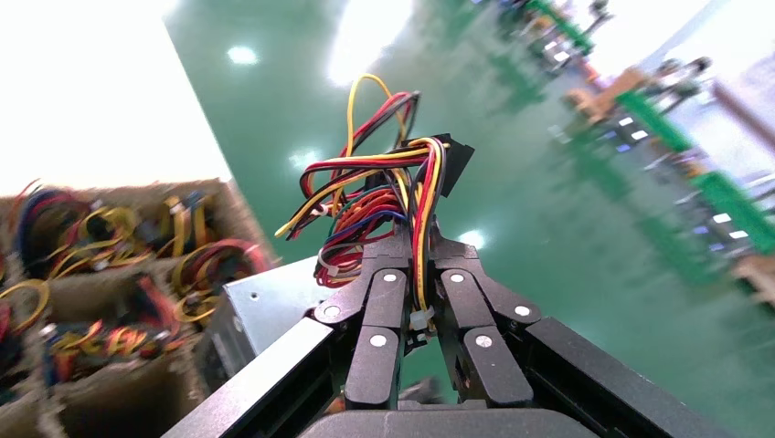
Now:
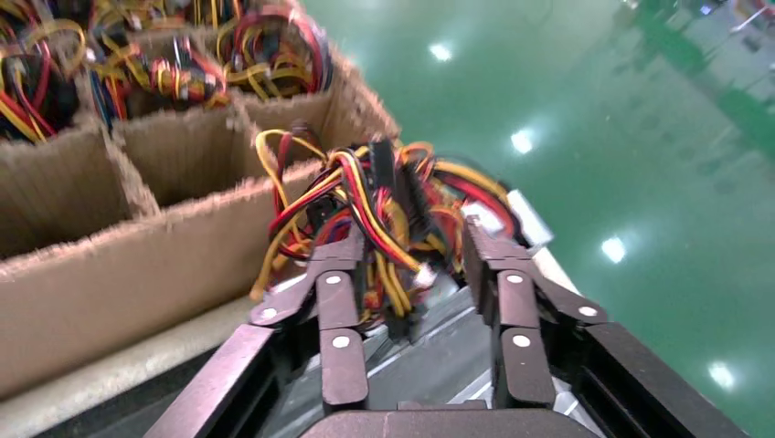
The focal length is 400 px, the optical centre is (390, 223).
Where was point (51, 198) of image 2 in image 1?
out of view
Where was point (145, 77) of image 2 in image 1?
[98, 347]
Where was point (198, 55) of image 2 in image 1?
[154, 289]
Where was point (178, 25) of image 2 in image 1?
[143, 257]
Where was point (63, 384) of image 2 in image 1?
out of view
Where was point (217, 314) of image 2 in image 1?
out of view
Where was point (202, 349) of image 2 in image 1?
out of view
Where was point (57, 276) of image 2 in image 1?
out of view
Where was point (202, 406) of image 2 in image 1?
on the gripper
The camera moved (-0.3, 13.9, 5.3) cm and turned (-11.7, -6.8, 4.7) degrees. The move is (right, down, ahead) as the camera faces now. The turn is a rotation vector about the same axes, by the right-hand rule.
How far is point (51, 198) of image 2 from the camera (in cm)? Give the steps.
In image 1: out of view, so can't triangulate
Depth ≈ 27.9 cm
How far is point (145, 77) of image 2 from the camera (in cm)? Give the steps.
In image 1: (98, 347)
Lens distortion: small
With the camera's turn undone = (98, 347) rotated by (11.7, 6.8, -4.7) degrees = (182, 275)
Shift in y = 275 − 77 = 198 px
Pixels from centre = 275 − 223 = 52 px
Depth = (focal length × move down − pixels from centre × move ahead) ÷ shift = (400 × 13.9 − 52 × 5.3) ÷ 198 = (5560 − 275.6) ÷ 198 = 5284.4 ÷ 198 = 26.7 cm
